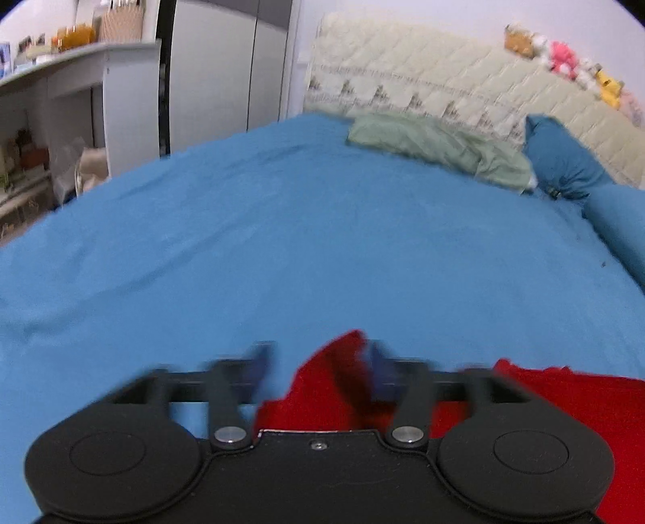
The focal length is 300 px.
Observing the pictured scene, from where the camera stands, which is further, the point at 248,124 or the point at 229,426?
the point at 248,124

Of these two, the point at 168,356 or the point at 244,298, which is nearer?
the point at 168,356

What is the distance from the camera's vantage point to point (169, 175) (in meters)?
0.438

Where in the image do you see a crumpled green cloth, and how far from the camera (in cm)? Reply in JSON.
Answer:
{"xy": [440, 145], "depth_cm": 76.8}

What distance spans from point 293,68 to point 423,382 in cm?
153.2

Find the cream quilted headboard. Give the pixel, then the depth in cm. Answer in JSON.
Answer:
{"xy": [444, 81], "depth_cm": 93.1}

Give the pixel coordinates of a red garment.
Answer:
[564, 399]

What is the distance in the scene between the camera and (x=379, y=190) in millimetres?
515

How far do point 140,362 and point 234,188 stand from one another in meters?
0.317

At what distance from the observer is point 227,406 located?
0.072m

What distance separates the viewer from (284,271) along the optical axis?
0.288 metres

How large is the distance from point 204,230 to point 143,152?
1.643ft

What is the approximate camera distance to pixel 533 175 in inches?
28.43

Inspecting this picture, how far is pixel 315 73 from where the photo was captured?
1068 mm

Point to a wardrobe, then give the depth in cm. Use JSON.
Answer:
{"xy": [226, 69], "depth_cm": 80.1}

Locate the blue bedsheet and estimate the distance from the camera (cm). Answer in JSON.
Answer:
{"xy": [302, 242], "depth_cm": 33.4}

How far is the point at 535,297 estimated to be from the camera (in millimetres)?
312

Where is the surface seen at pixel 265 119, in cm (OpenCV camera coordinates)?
(-25.6, -73.2, 120.6)

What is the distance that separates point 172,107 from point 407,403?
2.895 feet

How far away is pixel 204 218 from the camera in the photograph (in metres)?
0.348

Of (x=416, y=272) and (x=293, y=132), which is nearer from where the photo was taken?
(x=416, y=272)

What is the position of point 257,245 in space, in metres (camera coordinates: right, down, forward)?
(-0.070, -0.037, 0.317)
